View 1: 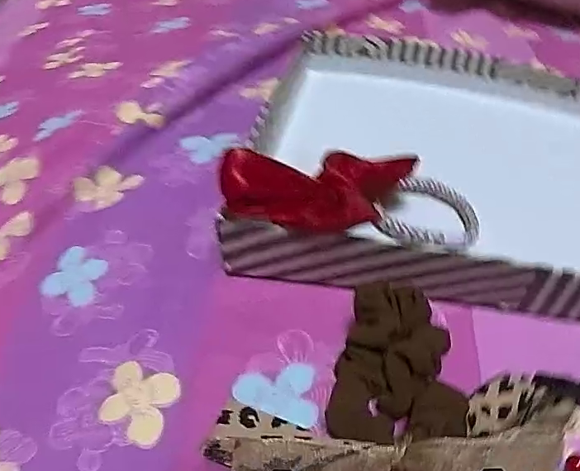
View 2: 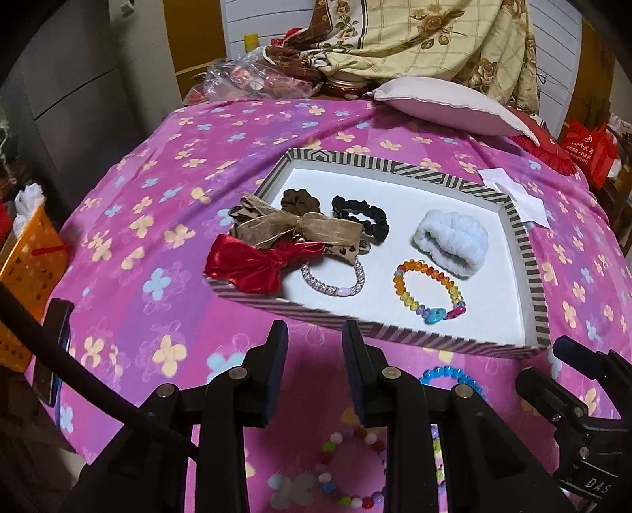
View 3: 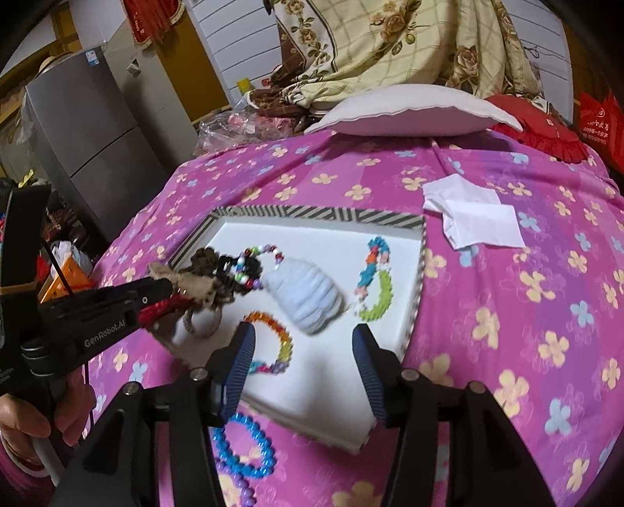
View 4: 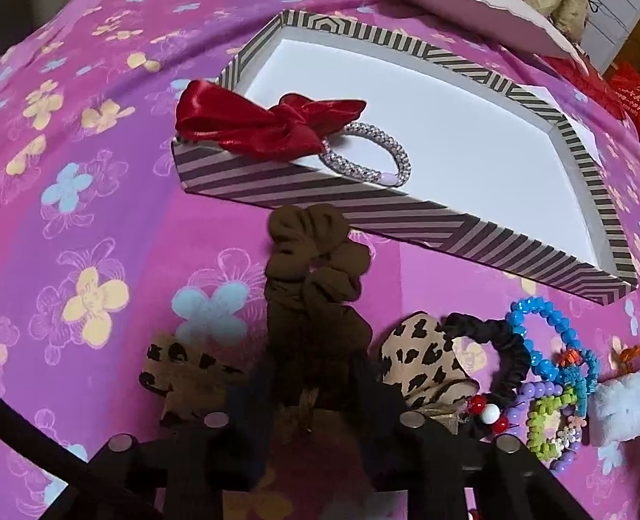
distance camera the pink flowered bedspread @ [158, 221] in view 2 The pink flowered bedspread @ [158, 221] in view 2 sits about 10.9 in away.
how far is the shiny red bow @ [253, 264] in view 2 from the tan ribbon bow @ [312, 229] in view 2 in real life Around 2.4 in, point to point.
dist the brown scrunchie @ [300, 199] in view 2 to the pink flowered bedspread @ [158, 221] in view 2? About 7.9 in apart.
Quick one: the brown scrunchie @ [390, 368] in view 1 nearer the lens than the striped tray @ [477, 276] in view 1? yes
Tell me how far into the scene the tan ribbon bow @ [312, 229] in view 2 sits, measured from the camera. 8.5 in, roughly.
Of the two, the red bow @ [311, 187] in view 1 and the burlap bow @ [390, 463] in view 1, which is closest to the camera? The burlap bow sits closer.
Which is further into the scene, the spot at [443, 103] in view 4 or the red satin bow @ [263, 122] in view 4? The more distant is the spot at [443, 103] in view 4.
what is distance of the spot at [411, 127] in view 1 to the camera 13.6 in from the camera.
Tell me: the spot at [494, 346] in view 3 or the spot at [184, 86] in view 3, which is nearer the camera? Going with the spot at [494, 346] in view 3.
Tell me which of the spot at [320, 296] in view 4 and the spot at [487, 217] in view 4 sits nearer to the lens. The nearer one is the spot at [320, 296] in view 4.
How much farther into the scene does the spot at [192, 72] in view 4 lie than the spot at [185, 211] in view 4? I'd say 2.6 in.
